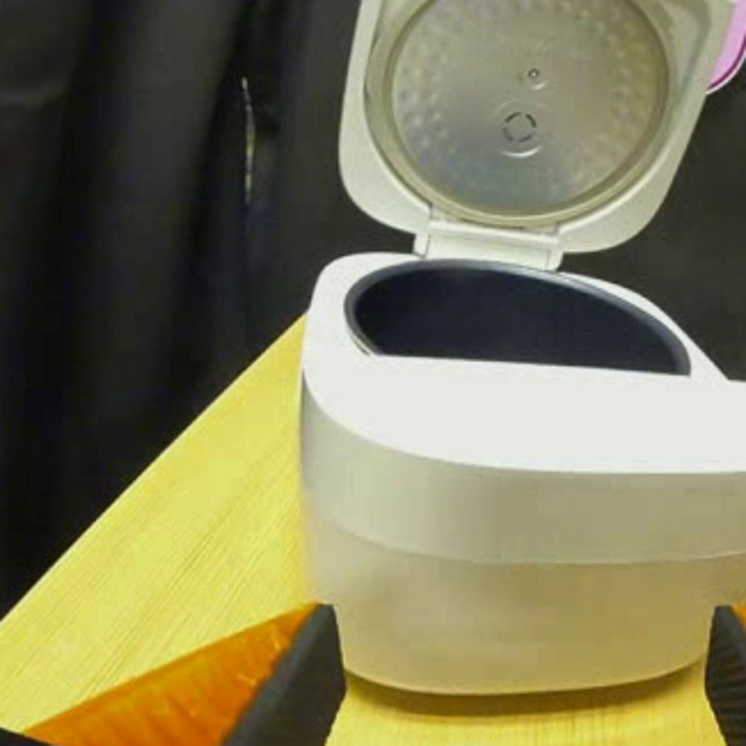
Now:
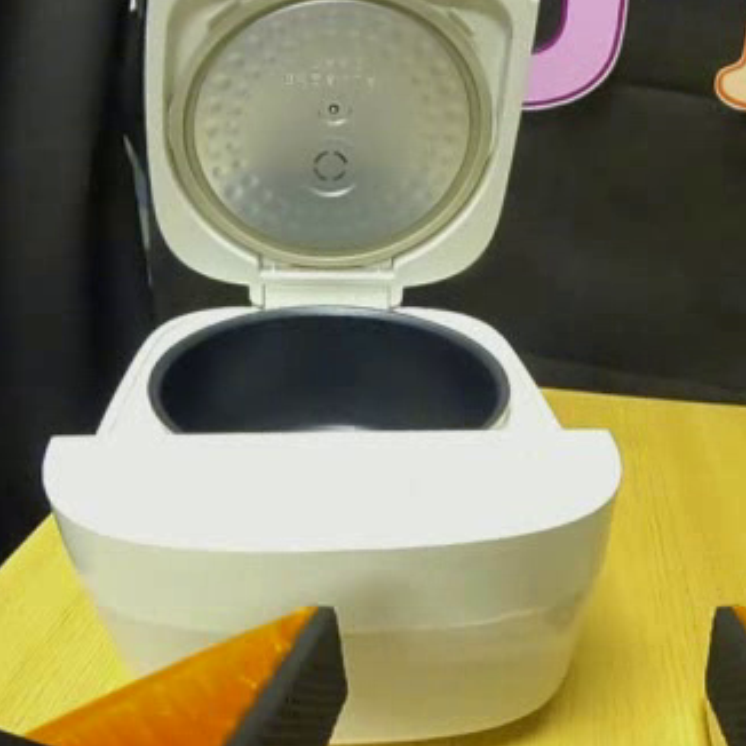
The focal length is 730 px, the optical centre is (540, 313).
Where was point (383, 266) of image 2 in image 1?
[547, 231]
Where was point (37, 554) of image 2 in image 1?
[158, 491]
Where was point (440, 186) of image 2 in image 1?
[614, 161]
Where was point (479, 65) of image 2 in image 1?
[672, 51]
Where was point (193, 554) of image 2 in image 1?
[476, 472]
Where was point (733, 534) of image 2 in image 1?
out of view
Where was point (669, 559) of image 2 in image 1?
out of view
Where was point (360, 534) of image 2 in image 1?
[644, 458]
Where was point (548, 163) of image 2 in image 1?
hidden
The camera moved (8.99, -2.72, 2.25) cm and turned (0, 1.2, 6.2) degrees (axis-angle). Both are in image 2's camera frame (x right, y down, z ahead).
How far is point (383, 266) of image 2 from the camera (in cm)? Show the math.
Match in image 1: (547, 231)
Lens distortion: too large to triangulate
Depth ≈ 46.1 cm
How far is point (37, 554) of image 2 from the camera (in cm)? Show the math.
Match in image 1: (158, 491)
Lens distortion: too large to triangulate
Depth ≈ 35.9 cm
